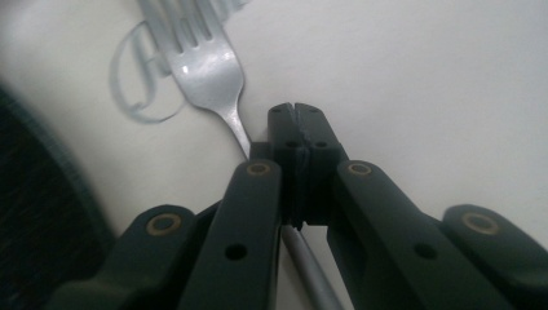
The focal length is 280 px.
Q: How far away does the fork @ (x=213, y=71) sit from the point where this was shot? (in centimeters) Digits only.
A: 10.5
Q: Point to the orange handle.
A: no orange handle in view
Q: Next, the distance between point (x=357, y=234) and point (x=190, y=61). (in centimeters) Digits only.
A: 8.3
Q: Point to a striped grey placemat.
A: not visible
